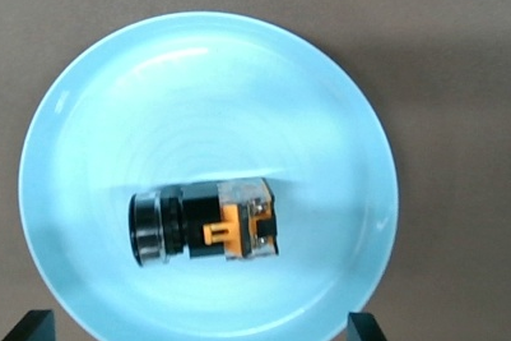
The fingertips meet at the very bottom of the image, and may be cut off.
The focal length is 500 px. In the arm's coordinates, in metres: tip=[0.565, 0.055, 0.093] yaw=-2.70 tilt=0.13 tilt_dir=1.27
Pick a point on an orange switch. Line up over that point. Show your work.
Orange switch: pixel (203, 224)
Going straight down, the gripper lands at: (221, 263)
Gap right in the picture: about -0.007 m
Gap up in the picture: about 0.020 m
Picture right, in the arm's axes = (cos(yaw), sin(yaw)) = (cos(-2.70), sin(-2.70)) = (-0.904, -0.427)
Picture up, in the arm's axes = (-sin(yaw), cos(yaw)) = (0.427, -0.904)
Move = gap right * picture right + gap up * picture up = -0.007 * (-0.904, -0.427) + 0.020 * (0.427, -0.904) = (0.015, -0.015) m
Target = tip + move = (0.565, 0.055) + (0.015, -0.015) = (0.580, 0.040) m
Distance to move = sqrt(0.015^2 + (-0.015)^2) = 0.021 m
Lined up already (within 0.02 m)? 0.021 >= 0.02, so no
